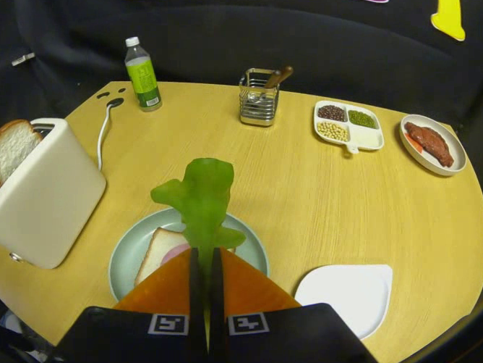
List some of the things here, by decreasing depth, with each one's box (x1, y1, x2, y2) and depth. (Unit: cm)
1. green bottle: [125, 37, 162, 112]; 50.4 cm
2. metal wire basket: [239, 68, 279, 126]; 47.2 cm
3. white plate: [313, 100, 385, 153]; 41.4 cm
4. bread slice: [134, 228, 190, 286]; 28.8 cm
5. light green plate: [108, 208, 269, 301]; 28.1 cm
6. white plate: [294, 264, 393, 340]; 20.6 cm

